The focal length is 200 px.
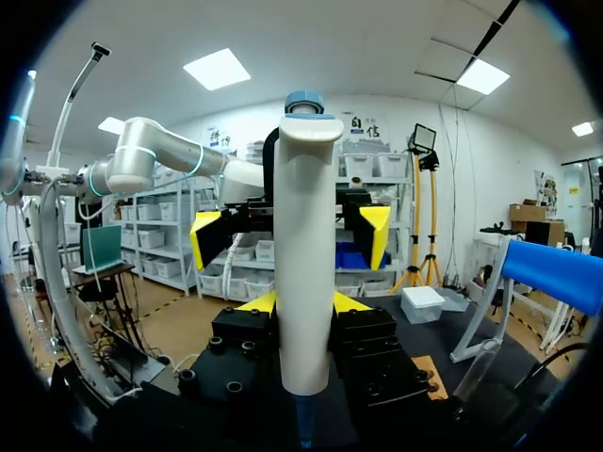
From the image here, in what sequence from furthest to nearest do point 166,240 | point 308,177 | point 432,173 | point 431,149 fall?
1. point 166,240
2. point 432,173
3. point 431,149
4. point 308,177

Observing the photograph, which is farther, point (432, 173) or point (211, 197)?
point (211, 197)

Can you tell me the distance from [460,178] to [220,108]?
3565mm

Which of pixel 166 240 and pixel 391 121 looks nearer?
pixel 391 121

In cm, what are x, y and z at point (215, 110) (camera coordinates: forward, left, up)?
(251.6, 140.3, 170.9)

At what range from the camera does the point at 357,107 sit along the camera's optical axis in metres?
2.208

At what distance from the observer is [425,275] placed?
205.8 centimetres

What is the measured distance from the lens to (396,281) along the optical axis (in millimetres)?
2073

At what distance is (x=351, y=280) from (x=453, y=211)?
1593 millimetres

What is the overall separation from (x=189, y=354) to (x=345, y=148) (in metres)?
2.632

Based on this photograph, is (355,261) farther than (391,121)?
No

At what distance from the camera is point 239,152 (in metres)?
2.494

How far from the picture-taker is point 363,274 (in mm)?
2098

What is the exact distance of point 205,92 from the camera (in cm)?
200.1

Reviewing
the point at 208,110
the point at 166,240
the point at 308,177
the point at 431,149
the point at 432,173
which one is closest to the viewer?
the point at 308,177

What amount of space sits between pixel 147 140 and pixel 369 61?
2.176 meters

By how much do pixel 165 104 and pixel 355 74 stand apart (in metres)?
2.644

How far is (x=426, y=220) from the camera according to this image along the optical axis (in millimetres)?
2099

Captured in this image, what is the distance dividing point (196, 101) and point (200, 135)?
58.5 centimetres

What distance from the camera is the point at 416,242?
157.2 centimetres

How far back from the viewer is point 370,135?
7.229 ft

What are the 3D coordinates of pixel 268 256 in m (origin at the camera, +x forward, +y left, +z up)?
(2.006, 0.388, -0.369)

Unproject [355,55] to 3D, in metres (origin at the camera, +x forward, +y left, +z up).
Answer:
(1.447, -0.506, 1.680)
